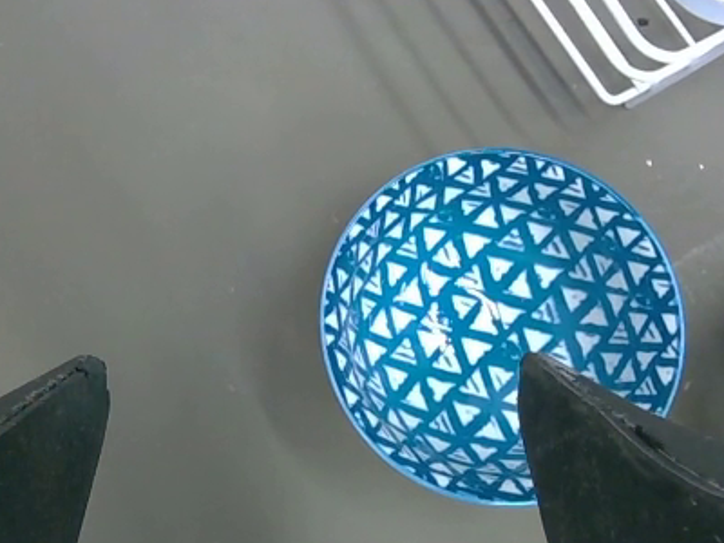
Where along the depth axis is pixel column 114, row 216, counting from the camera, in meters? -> 0.298
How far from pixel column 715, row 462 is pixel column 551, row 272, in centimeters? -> 18.9
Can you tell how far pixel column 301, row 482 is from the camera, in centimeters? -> 27.6
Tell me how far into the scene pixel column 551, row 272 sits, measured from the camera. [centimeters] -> 27.7
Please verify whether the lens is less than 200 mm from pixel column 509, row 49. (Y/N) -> N.
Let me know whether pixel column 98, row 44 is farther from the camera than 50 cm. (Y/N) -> N.
